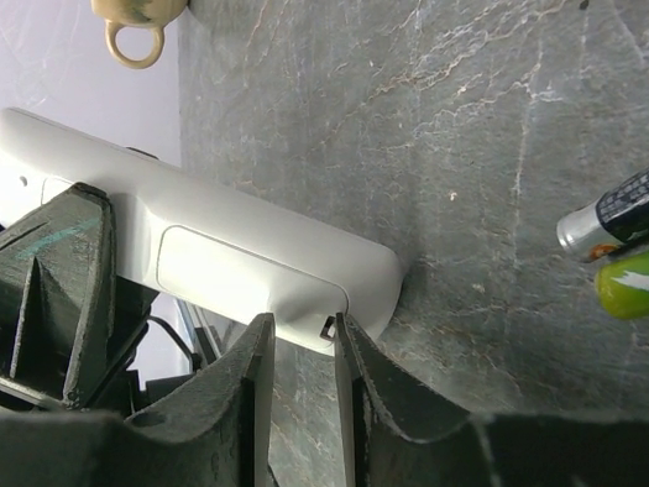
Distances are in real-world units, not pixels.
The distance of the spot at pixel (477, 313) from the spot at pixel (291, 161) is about 14.5 centimetres.
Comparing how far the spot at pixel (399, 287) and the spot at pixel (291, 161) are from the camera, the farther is the spot at pixel (291, 161).
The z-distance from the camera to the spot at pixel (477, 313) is 12.7 centimetres.
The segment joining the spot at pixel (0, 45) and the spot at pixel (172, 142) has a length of 21.5 centimetres.
